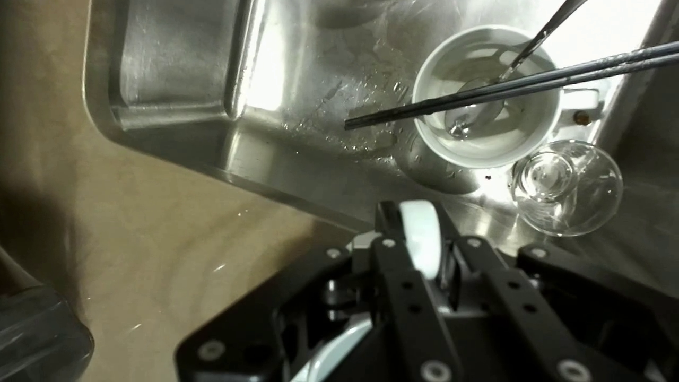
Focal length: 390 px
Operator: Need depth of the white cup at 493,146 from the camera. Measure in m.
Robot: I'd say 0.356 m.
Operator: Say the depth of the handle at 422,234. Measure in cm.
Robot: 13.9 cm, roughly.
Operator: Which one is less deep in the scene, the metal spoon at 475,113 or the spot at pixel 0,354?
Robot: The spot at pixel 0,354 sits closer.
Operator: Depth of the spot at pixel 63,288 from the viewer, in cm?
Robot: About 30.9 cm from the camera.
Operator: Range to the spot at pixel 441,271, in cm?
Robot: Close to 13.9 cm.
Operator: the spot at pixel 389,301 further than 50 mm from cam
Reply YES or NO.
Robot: YES
